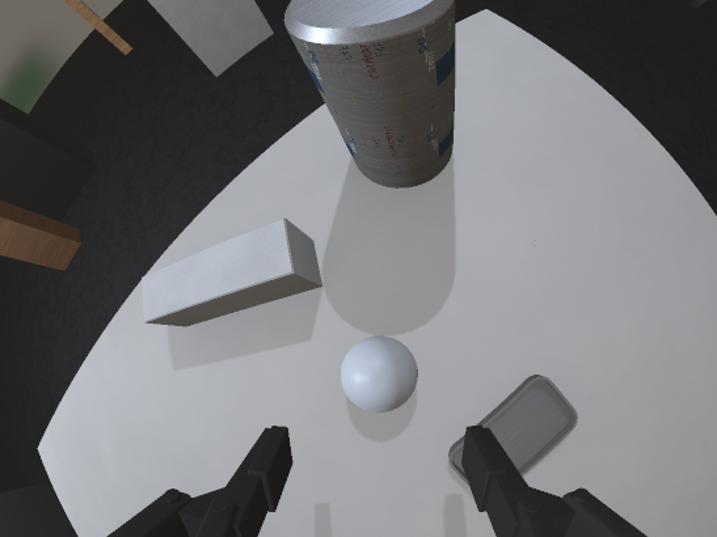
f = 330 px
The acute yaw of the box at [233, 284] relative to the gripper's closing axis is 13 degrees.
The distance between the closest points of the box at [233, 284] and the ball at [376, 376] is 0.043 m.
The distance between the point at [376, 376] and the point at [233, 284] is 0.087 m.
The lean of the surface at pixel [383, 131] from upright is 0 degrees.
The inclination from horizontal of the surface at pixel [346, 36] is 45 degrees.
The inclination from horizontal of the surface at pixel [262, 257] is 0 degrees.
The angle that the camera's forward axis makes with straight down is 18 degrees.
